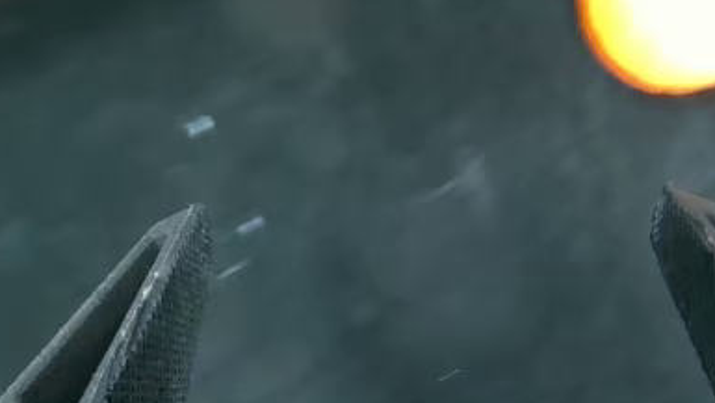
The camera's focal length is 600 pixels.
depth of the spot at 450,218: 218 mm.
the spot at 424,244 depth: 216 mm.
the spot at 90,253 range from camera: 196 mm.
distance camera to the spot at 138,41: 198 mm.
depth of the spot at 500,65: 222 mm.
